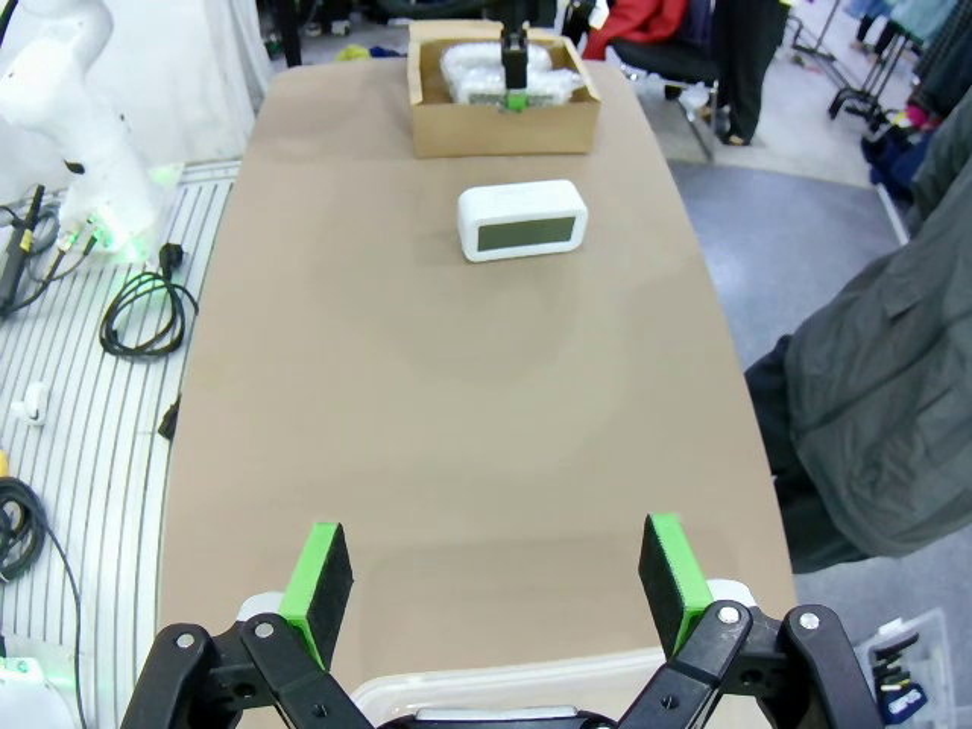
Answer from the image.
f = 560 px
Q: What is the true length of the clock near [527, 219], not its size in pixels?
A: 0.139 m
Q: Determine whether the clock near [527, 219] is narrower than 0.058 m.
A: No
Q: distance camera the brown cardboard box near [447, 129]
A: 0.659 m
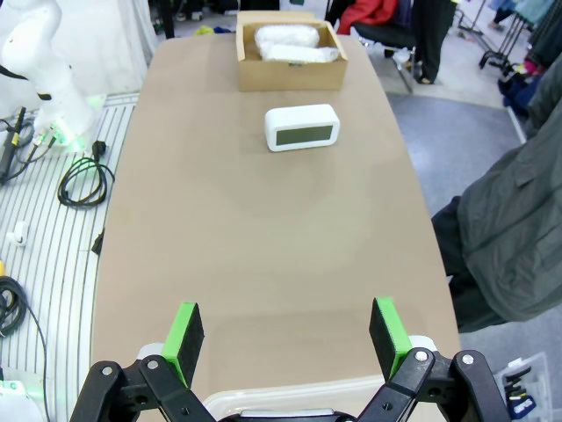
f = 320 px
Q: distance camera the clock near [303, 127]
A: 0.566 m
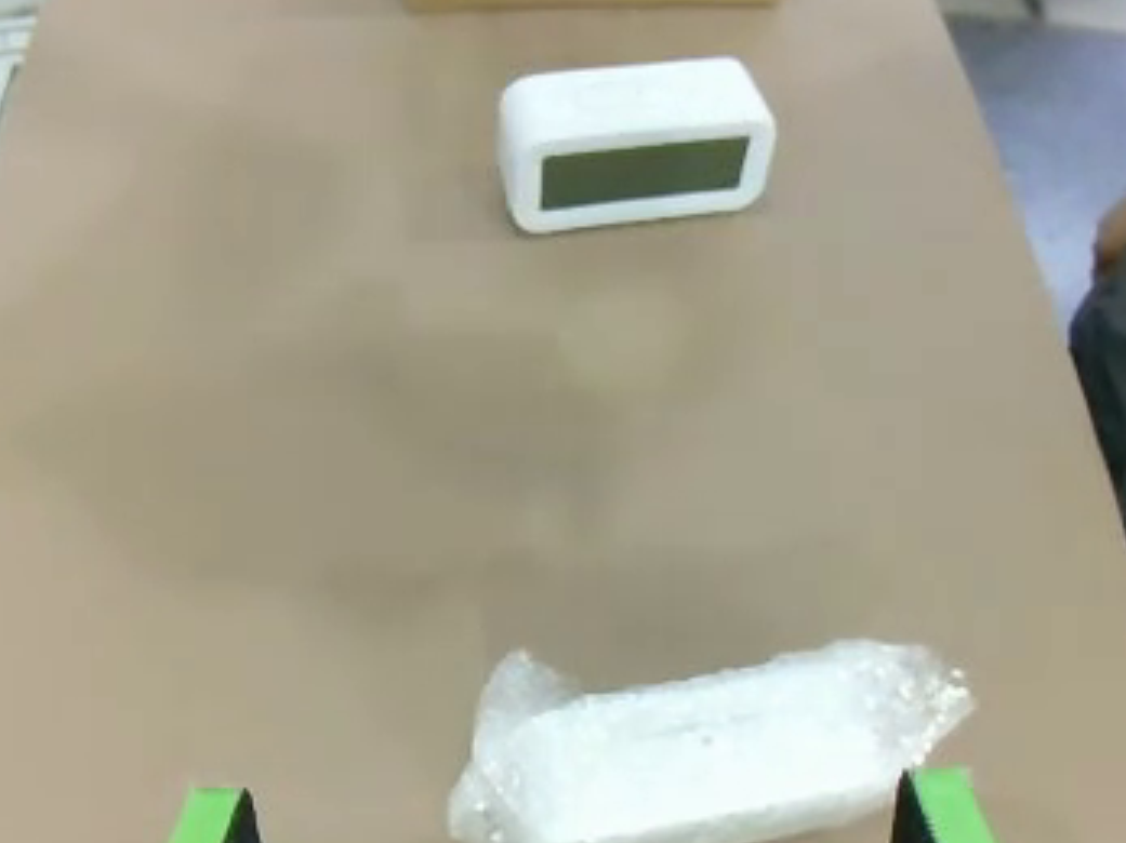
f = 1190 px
Q: distance camera the clock near [670, 141]
A: 0.570 m
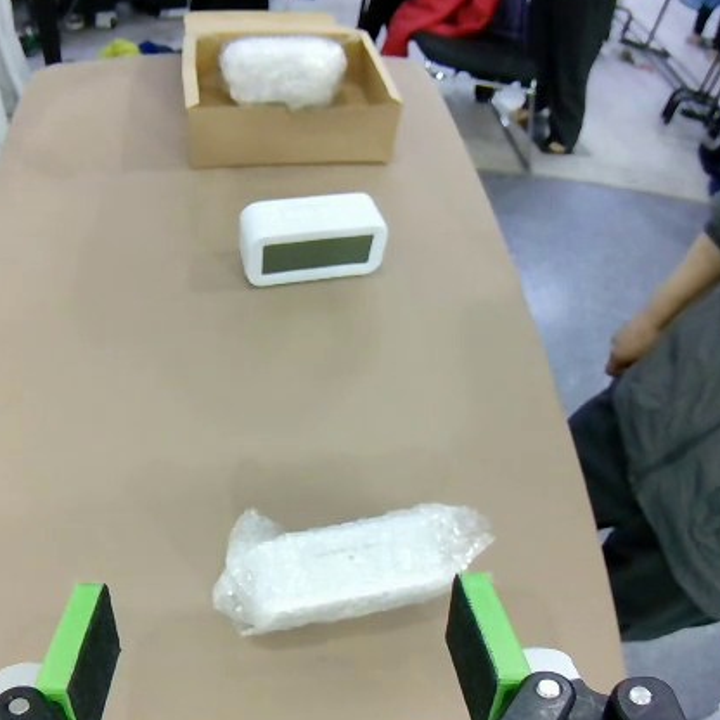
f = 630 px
Q: distance camera the clock near [315, 237]
A: 0.566 m
